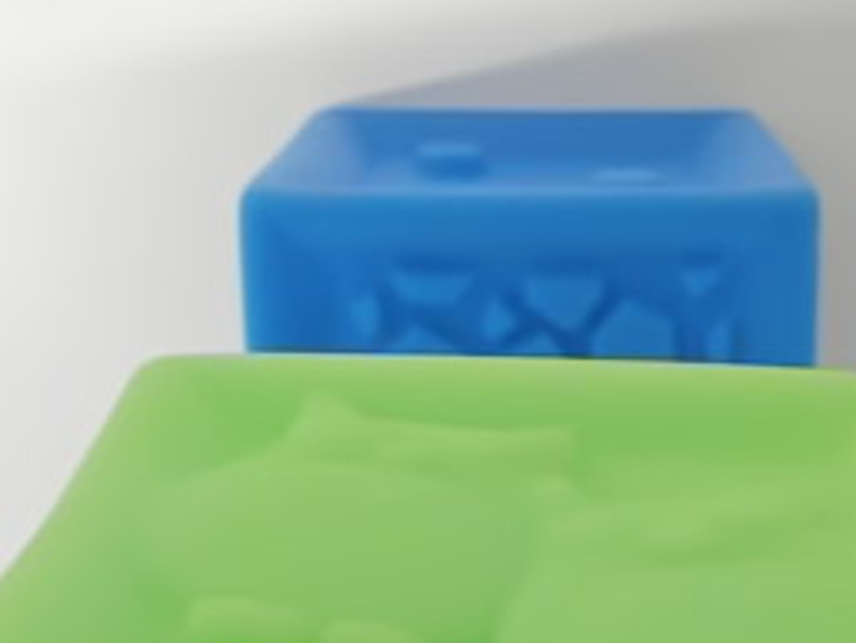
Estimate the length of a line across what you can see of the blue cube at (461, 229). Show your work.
Physical size ≈ 5.2 cm
Endpoints: (244, 223), (816, 239)
Apparent size = sqrt((816 - 244)^2 + (239 - 223)^2) = 572 px
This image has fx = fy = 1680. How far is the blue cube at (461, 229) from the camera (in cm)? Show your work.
Distance = focal length * physical size / apparent size = 1680 * 5.2 / 572 = 15.3 cm
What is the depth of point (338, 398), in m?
0.101
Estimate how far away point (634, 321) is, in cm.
15.5
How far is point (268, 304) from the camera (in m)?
0.154
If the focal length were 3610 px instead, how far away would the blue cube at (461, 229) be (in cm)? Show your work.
Distance = focal length * physical size / apparent size = 3610 * 5.2 / 572 = 32.8 cm
